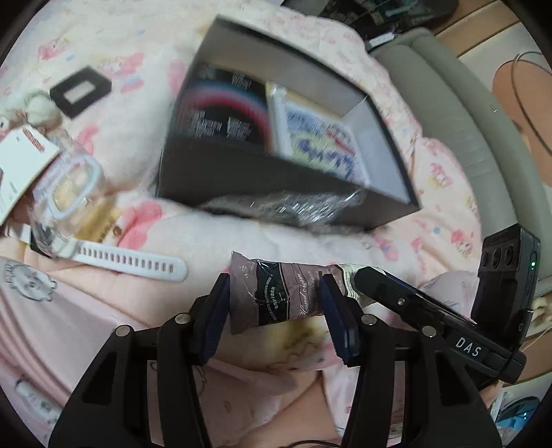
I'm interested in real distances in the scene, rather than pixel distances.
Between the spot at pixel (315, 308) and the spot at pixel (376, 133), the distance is 30.3 centimeters.
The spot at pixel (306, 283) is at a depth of 12.4 centimeters.
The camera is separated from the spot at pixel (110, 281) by 9.7 centimeters.
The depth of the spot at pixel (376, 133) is 29.8 centimeters.
